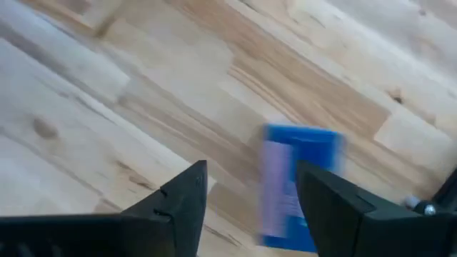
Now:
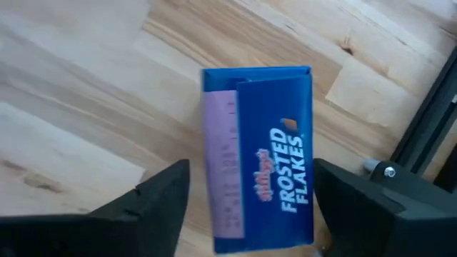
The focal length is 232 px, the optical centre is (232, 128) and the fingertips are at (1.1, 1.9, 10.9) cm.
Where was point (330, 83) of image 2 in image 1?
[378, 126]
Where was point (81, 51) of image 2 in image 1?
[180, 86]
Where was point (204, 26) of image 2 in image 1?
[277, 75]
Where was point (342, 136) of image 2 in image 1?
[385, 172]
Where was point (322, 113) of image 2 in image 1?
[368, 150]
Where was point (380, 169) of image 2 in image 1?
[421, 207]
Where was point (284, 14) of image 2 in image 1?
[343, 67]
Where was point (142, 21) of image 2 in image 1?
[228, 67]
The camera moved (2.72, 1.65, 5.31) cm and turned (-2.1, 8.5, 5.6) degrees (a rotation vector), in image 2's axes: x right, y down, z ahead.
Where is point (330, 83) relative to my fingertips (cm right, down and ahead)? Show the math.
In image 1: (378, 126)
Lens distortion: small
With the camera's turn undone = (378, 126) rotated by (2.1, -8.5, -5.6) degrees = (333, 106)
Parallax in y = 106 − 83 = 23 px
Pixels from centre = 106 − 128 = -22 px
Depth = (focal length × move down − pixels from centre × move ahead) ÷ parallax = (232 × 1.65 − (-22) × 5.31) ÷ 23 = (382.8 − (-116.82)) ÷ 23 = 499.62 ÷ 23 = 21.7 cm
Right of the camera = (x − centre x) × depth ÷ focal length = (330 − 232) × 21.7 ÷ 232 = 9.2 cm
Down from the camera = (y − centre y) × depth ÷ focal length = (83 − 128) × 21.7 ÷ 232 = -4.2 cm
From the fingertips = (right, down, depth) − fingertips = (9.2, -4.2, 21.7) − (1.1, 1.9, 10.9) = (8.1, -6.1, 10.8) cm
Would the fingertips close on that exact spot? no
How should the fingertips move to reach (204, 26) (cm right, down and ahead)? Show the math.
In image 1: (277, 75)
Lens distortion: small
With the camera's turn undone = (277, 75) rotated by (2.1, -8.5, -5.6) degrees = (237, 64)
Parallax in y = 64 − 26 = 38 px
Pixels from centre = 64 − 128 = -64 px
Depth = (focal length × move down − pixels from centre × move ahead) ÷ parallax = (232 × 1.65 − (-64) × 5.31) ÷ 38 = (382.8 − (-339.84)) ÷ 38 = 722.64 ÷ 38 = 19.0 cm
Right of the camera = (x − centre x) × depth ÷ focal length = (204 − 232) × 19.0 ÷ 232 = -2.3 cm
Down from the camera = (y − centre y) × depth ÷ focal length = (26 − 128) × 19.0 ÷ 232 = -8.4 cm
From the fingertips = (right, down, depth) − fingertips = (-2.3, -8.4, 19.0) − (1.1, 1.9, 10.9) = (-3.4, -10.3, 8.1) cm
Would the fingertips close on that exact spot? no
